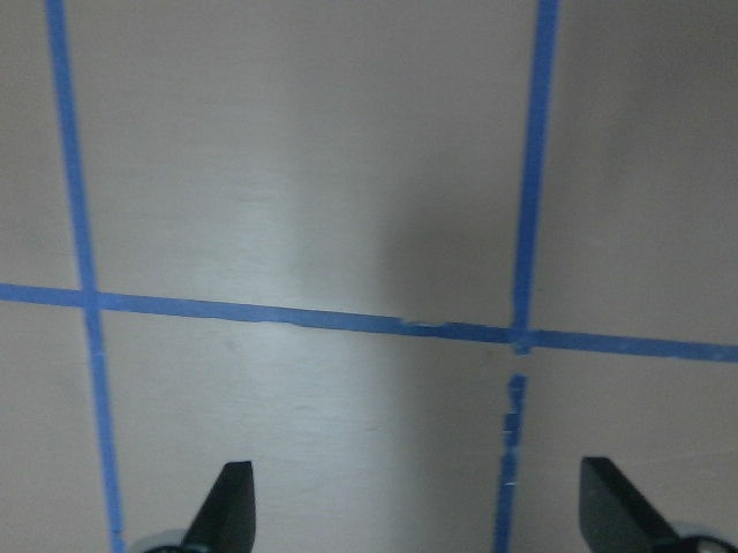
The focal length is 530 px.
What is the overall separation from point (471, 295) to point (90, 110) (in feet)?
0.721

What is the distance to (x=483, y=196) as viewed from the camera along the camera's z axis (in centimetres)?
27.2

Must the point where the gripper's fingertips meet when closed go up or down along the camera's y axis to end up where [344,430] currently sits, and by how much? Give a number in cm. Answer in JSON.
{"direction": "down", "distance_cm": 3.1}

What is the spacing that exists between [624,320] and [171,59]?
0.269 meters

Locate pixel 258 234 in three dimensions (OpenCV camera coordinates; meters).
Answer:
(-0.060, -0.024, 0.285)

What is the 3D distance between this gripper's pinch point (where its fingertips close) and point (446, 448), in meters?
0.157

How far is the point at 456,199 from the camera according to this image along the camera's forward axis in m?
0.274

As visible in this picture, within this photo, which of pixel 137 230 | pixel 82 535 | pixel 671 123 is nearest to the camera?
pixel 671 123

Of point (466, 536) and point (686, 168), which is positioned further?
point (466, 536)

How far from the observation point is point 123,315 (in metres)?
0.302

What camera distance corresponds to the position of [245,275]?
29.1cm

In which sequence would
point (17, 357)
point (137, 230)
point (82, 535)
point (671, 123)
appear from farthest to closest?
1. point (82, 535)
2. point (17, 357)
3. point (137, 230)
4. point (671, 123)

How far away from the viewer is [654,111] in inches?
10.11

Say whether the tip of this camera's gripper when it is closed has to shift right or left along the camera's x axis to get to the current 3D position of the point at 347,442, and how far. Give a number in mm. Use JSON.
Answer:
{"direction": "left", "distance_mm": 27}

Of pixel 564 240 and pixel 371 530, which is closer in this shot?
pixel 564 240

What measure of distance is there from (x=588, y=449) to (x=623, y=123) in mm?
178

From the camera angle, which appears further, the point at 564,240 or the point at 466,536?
the point at 466,536

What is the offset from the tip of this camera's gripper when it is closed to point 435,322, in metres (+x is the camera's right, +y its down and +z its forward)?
(0.022, -0.034, 0.130)

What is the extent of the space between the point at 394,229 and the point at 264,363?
0.349 ft

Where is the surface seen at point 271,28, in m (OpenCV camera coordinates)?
(-0.049, -0.122, 0.259)

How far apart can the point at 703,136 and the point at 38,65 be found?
0.333 metres

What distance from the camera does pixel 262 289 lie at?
0.293 meters

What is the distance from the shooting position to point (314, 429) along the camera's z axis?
312 millimetres

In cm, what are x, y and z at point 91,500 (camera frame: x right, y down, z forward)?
(-17.6, 14.0, 33.6)

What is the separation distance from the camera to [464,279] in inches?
11.17

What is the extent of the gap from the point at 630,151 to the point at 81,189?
0.929ft

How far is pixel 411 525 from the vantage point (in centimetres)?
32.4
